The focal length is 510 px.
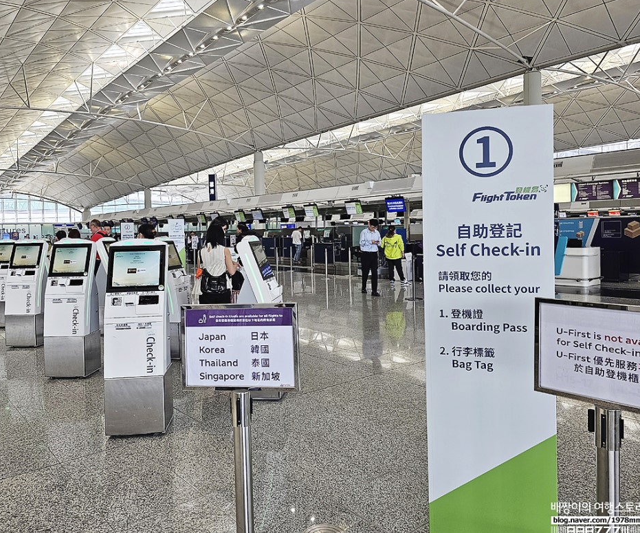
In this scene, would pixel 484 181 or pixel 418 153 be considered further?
pixel 418 153

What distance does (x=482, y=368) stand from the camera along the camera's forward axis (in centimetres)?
271

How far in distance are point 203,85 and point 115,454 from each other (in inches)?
1002

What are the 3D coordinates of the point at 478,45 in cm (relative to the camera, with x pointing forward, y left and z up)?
(1747, -541, 755)

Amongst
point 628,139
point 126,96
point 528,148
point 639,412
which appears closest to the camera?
point 639,412

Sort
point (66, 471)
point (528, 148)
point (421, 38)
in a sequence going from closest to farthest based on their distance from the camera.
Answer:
point (528, 148) → point (66, 471) → point (421, 38)

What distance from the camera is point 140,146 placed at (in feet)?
131

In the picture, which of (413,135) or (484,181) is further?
(413,135)

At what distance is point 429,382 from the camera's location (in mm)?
2793

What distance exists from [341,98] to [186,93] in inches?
379

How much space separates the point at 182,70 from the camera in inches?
809

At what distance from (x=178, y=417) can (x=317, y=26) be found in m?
17.9

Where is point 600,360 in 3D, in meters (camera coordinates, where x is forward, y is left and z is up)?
(1.96, -1.08, -0.36)

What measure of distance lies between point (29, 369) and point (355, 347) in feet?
14.6

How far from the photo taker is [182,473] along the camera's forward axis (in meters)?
3.66

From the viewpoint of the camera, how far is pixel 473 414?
2.74 m

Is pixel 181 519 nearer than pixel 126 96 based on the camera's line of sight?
Yes

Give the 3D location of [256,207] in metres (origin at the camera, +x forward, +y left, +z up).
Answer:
(24.08, 2.98, 2.79)

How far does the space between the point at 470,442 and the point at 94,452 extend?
2.99 metres

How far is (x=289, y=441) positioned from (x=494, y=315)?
2.24 metres

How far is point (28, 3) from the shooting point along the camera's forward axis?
14.7m

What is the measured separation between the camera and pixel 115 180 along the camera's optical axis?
46.0 m

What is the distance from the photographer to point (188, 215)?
99.4ft
